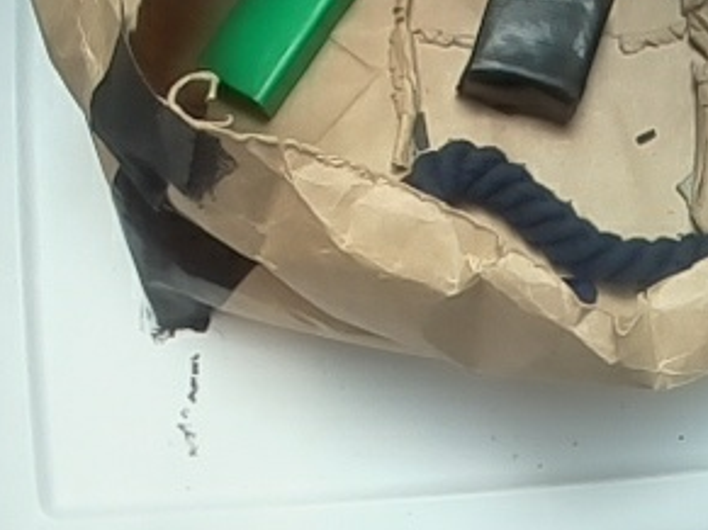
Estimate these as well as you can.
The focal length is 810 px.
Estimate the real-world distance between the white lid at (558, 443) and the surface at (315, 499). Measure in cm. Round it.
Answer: 9
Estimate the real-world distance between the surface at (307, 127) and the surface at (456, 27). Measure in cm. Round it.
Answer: 7
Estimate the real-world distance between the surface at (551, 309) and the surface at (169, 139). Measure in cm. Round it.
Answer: 9
